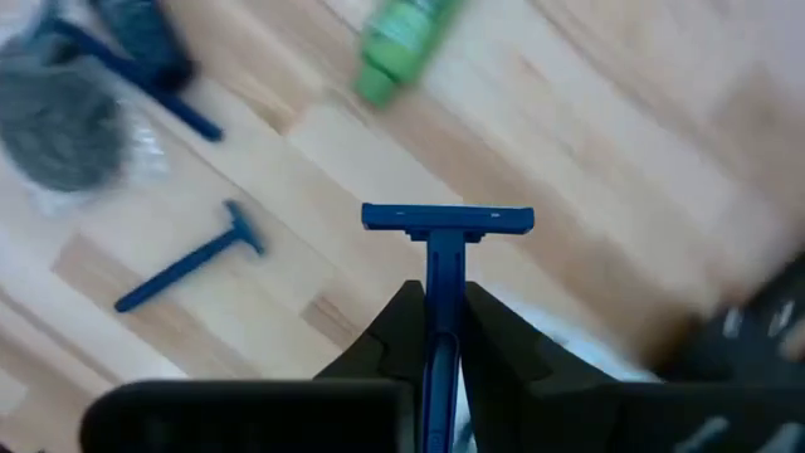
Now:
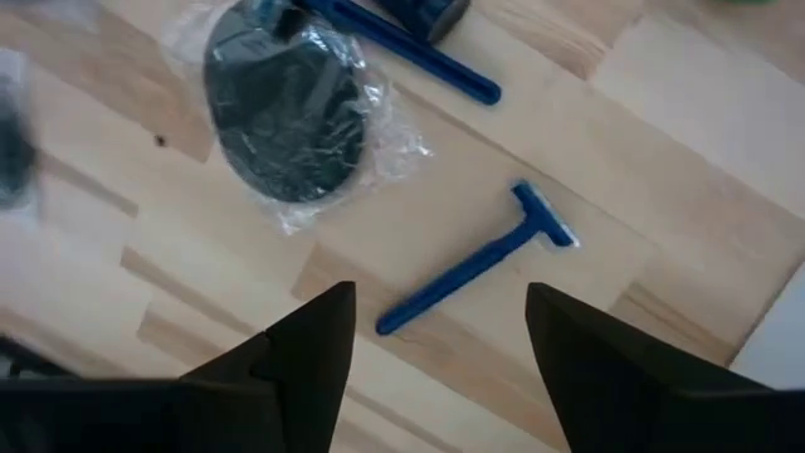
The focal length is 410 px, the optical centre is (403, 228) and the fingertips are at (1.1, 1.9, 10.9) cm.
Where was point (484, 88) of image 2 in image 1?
[208, 130]
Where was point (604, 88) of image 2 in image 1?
[296, 144]
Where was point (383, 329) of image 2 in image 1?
[119, 306]
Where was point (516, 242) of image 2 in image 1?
[223, 247]
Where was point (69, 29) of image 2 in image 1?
out of view
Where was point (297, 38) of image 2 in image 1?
[65, 67]
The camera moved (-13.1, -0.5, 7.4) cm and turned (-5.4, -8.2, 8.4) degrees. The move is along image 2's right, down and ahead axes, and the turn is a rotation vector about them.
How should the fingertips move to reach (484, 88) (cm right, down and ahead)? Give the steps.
In image 1: (208, 130)
Lens distortion: small
Without the rotation = (208, 130) rotated by (5.4, 8.2, -8.4) degrees = (258, 120)
Shift in x = 258 - 484 = -226 px
Pixels from centre = 258 - 403 = -145 px
Depth = (focal length * move right - pixels from centre * move ahead) / shift = (410 * (-13.1) - (-145) * 7.4) / (-226) = (-5371 - (-1073)) / (-226) = -4298 / (-226) = 19.0 cm
Right of the camera = (x - centre x) * depth / focal length = (484 - 403) * 19.0 / 410 = 3.8 cm
Down from the camera = (y - centre y) * depth / focal length = (88 - 228) * 19.0 / 410 = -6.5 cm
Offset = (right, down, depth) - fingertips = (3.8, -6.5, 19.0) - (1.1, 1.9, 10.9) = (2.7, -8.4, 8.1) cm
Between the fingers? no
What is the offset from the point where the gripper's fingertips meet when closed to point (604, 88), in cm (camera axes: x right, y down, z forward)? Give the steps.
In image 1: (296, 144)
Lens distortion: small
Without the rotation = (296, 144) rotated by (5.4, 8.2, -8.4) degrees = (341, 118)
Shift in x = 341 - 604 = -263 px
Pixels from centre = 341 - 403 = -62 px
Depth = (focal length * move right - pixels from centre * move ahead) / shift = (410 * (-13.1) - (-62) * 7.4) / (-263) = (-5371 - (-458.8)) / (-263) = -4912.2 / (-263) = 18.7 cm
Right of the camera = (x - centre x) * depth / focal length = (604 - 403) * 18.7 / 410 = 9.2 cm
Down from the camera = (y - centre y) * depth / focal length = (88 - 228) * 18.7 / 410 = -6.4 cm
Offset = (right, down, depth) - fingertips = (9.2, -6.4, 18.7) - (1.1, 1.9, 10.9) = (8.1, -8.3, 7.8) cm
Between the fingers? no
